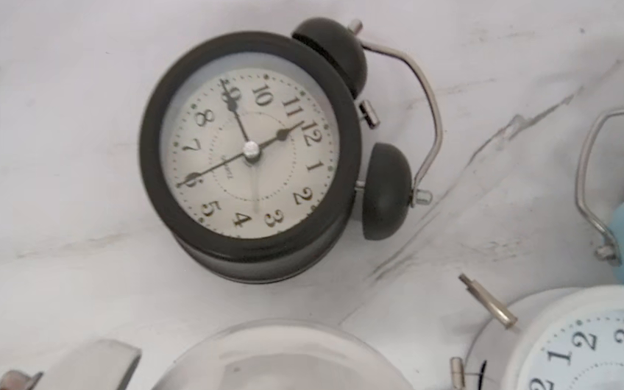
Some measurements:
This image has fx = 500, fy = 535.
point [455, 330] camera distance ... 8.2 in
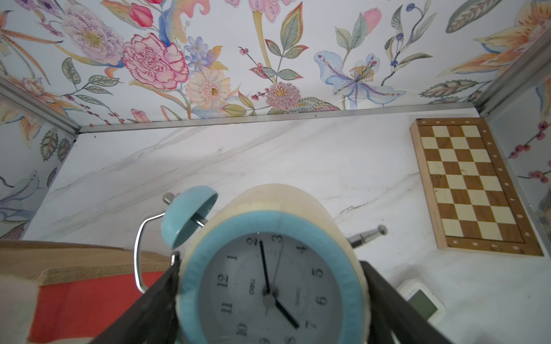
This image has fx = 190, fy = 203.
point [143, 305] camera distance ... 2.8 in
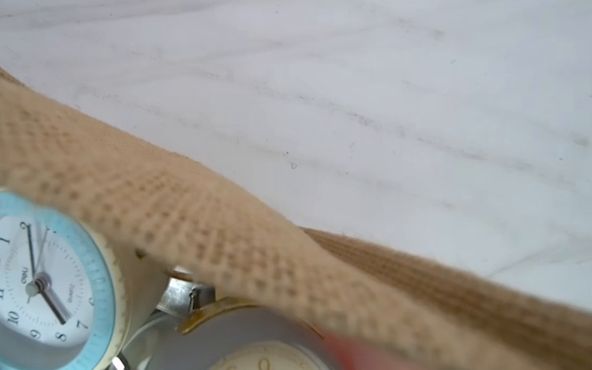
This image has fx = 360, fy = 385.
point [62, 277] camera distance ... 4.6 in
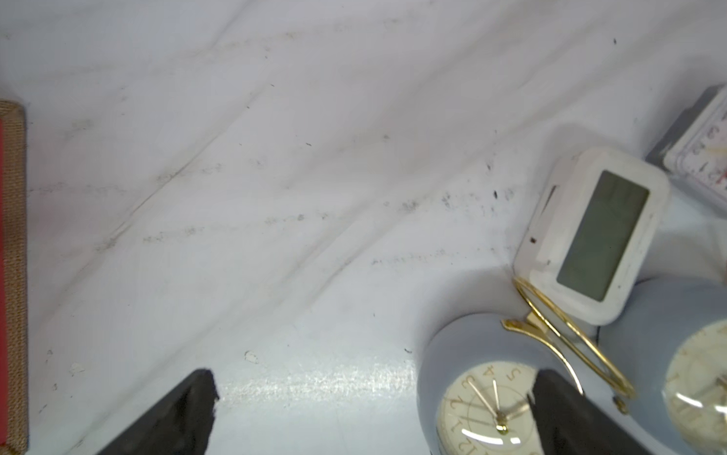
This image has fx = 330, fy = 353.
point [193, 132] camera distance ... 9.5 in
